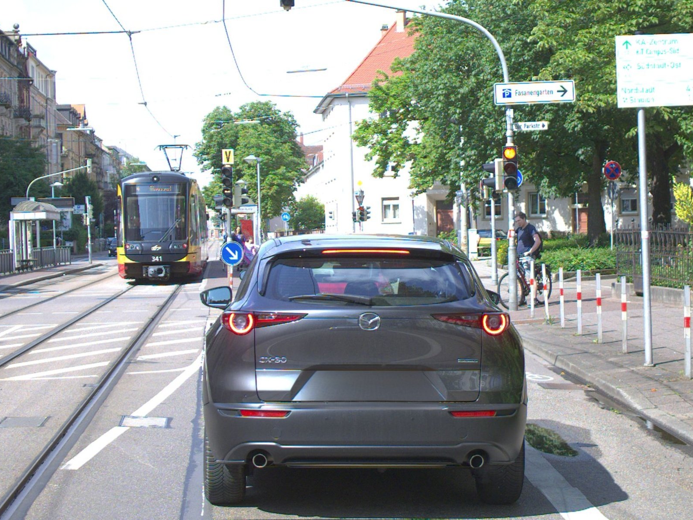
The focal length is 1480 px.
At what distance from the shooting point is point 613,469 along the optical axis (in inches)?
402

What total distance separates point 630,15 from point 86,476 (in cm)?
3228

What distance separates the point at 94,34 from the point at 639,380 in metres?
18.7

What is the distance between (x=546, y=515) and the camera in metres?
8.16

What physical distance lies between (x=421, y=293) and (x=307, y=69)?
178 ft

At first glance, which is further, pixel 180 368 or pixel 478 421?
pixel 180 368

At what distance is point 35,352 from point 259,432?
12351mm

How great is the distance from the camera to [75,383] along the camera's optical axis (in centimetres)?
1516

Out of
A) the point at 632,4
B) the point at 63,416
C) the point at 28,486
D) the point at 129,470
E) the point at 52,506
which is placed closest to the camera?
the point at 52,506

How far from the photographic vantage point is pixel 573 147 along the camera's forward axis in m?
49.0

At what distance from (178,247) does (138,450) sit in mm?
34311

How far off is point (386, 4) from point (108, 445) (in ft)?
59.1

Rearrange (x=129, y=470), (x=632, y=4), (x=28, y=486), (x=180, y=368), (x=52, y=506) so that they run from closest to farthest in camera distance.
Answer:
(x=52, y=506) < (x=28, y=486) < (x=129, y=470) < (x=180, y=368) < (x=632, y=4)

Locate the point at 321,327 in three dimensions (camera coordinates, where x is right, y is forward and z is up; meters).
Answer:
(-0.13, 7.68, -0.35)

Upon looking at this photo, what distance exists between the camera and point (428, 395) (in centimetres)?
753

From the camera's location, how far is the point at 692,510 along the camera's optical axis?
27.7 feet

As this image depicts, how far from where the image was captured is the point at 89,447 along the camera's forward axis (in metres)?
10.5

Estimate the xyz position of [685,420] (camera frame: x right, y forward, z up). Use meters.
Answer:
(2.87, 12.58, -1.35)

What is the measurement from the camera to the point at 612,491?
9.19 metres

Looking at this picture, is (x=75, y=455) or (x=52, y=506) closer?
(x=52, y=506)

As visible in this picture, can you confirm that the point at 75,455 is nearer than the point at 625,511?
No

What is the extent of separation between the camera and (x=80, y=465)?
9.79 meters

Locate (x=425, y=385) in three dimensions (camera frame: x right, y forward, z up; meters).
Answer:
(0.42, 7.76, -0.65)
